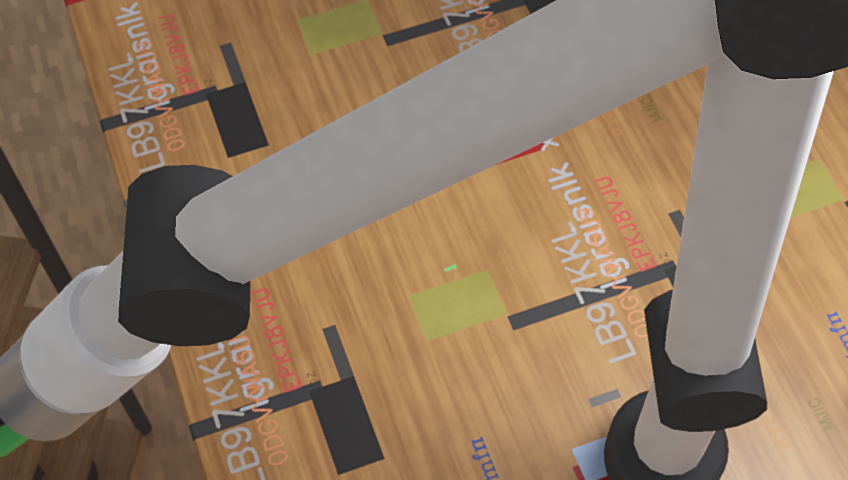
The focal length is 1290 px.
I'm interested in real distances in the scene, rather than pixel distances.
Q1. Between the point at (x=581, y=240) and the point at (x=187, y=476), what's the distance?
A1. 93.0 centimetres.

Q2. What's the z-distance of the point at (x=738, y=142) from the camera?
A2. 48.5 centimetres.

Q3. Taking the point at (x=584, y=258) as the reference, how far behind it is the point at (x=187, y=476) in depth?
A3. 77.4 centimetres.

